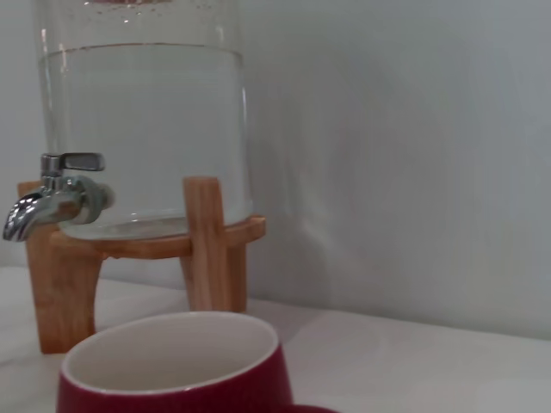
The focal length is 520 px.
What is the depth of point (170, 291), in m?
0.630
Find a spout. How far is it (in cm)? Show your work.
Position in the image: (39, 208)
Edge pixels: (30, 192), (44, 224)
Size in the image = √((44 - 30)² + (224 - 192)²) = 35 px
Actual size ≈ 2.3 cm
Distance from the camera = focal length × actual size / size in the image = 520 × 2.3 / 35 = 34.2 cm
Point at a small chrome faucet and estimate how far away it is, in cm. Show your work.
Position in the image: (75, 200)
Edge pixels: (42, 156), (59, 221)
Size in the image = √((59 - 42)² + (221 - 156)²) = 67 px
Actual size ≈ 4.3 cm
Distance from the camera = focal length × actual size / size in the image = 520 × 4.3 / 67 = 33.4 cm
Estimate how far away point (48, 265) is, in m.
0.430
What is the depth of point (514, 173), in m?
0.414
